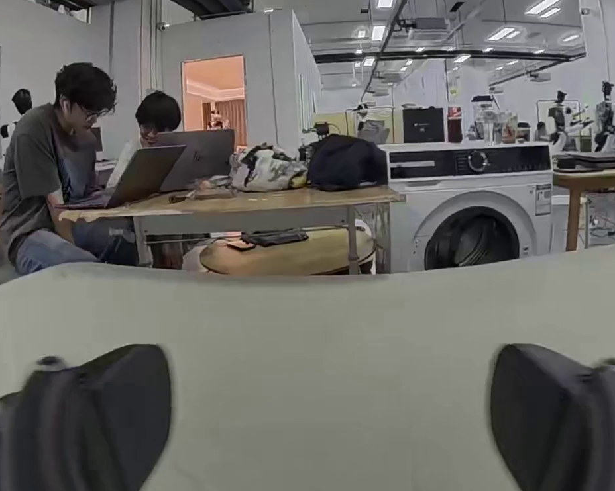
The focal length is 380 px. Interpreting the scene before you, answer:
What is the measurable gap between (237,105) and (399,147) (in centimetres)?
543.1

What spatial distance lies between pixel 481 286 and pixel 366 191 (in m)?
0.44

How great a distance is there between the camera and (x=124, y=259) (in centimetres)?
130.1

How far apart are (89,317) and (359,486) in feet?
1.98

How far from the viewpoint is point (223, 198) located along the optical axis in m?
1.11

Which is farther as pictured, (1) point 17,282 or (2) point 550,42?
(2) point 550,42

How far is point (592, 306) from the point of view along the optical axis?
56.6 cm

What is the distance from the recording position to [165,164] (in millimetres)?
1183

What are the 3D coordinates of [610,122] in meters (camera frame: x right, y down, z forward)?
(3.952, -1.420, 3.679)

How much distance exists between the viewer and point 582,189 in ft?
3.57

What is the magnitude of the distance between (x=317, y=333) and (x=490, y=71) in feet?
27.26

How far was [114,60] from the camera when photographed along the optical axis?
16.074ft

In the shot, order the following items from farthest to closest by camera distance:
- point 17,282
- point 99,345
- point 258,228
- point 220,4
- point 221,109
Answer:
point 221,109, point 220,4, point 258,228, point 17,282, point 99,345

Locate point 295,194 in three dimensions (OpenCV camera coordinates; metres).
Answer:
(-0.036, -0.146, 1.085)

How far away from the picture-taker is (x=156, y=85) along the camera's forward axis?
17.892 feet

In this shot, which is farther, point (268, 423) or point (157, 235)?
point (157, 235)

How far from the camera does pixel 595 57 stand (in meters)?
4.44

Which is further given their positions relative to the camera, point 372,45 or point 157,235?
point 372,45

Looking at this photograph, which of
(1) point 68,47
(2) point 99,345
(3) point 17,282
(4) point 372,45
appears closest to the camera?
(2) point 99,345

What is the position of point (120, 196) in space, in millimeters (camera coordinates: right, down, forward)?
(-559, -128, 1041)

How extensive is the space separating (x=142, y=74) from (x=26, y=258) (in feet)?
16.32

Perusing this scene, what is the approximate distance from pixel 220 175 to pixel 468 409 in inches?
43.68

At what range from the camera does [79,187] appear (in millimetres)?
1331
